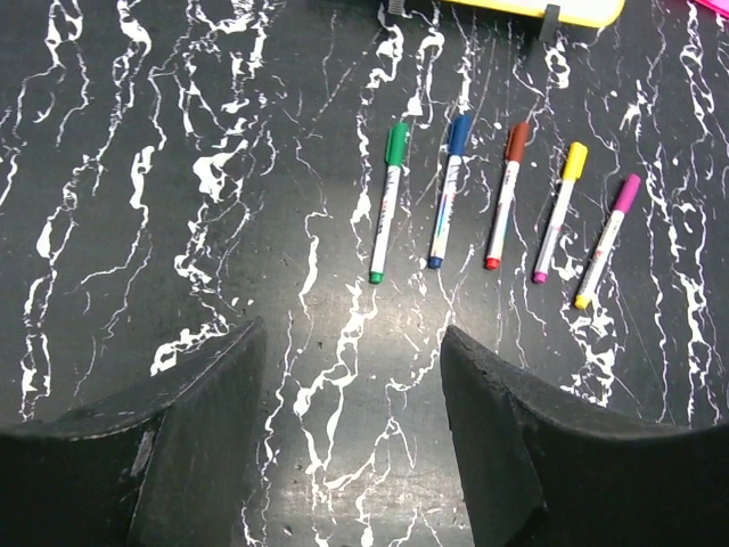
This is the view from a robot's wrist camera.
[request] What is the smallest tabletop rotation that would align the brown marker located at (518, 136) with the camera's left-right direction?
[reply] 73 deg.
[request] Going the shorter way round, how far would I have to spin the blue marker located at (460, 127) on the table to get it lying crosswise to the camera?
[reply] 77 deg.
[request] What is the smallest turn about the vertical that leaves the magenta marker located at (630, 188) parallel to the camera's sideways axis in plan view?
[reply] 62 deg.
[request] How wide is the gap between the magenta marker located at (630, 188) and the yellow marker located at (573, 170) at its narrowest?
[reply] 3.2 centimetres.
